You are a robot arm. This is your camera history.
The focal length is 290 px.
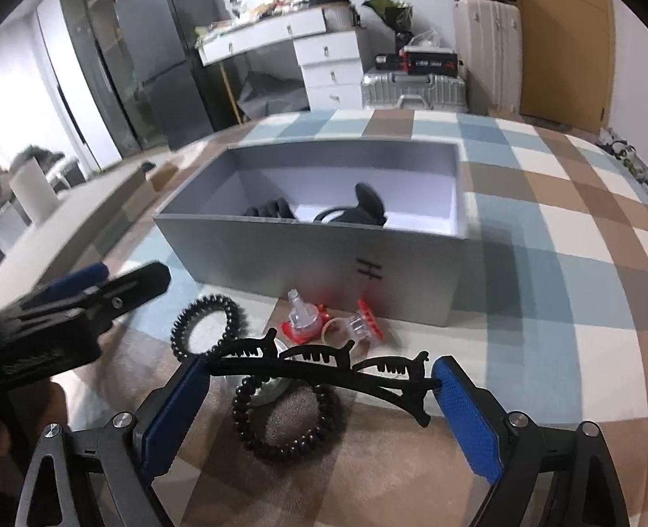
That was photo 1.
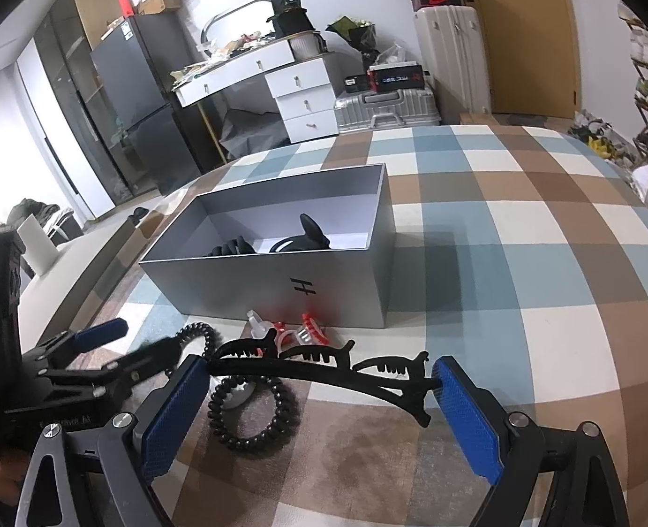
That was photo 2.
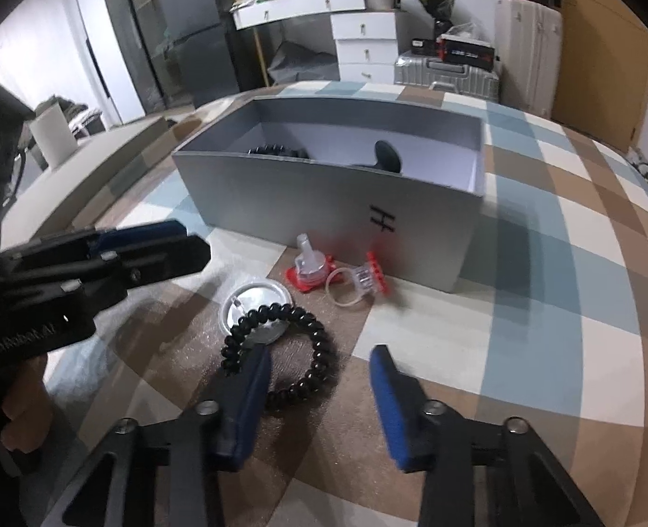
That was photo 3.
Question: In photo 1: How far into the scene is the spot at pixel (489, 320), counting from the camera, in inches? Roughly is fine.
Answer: 6 inches

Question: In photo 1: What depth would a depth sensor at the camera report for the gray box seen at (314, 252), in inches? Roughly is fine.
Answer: 5 inches

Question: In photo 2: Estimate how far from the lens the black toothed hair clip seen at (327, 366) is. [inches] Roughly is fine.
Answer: 4 inches

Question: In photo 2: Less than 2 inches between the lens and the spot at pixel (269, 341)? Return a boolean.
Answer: False

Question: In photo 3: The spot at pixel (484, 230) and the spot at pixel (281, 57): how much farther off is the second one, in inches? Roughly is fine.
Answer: 53 inches

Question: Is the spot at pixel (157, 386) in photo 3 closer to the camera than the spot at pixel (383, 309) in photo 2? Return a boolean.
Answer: True

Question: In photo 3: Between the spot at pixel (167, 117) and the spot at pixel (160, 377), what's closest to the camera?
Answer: The spot at pixel (160, 377)

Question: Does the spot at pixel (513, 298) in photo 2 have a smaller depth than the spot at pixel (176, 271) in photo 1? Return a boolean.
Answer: True

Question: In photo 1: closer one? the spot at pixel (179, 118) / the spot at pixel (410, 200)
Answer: The spot at pixel (410, 200)

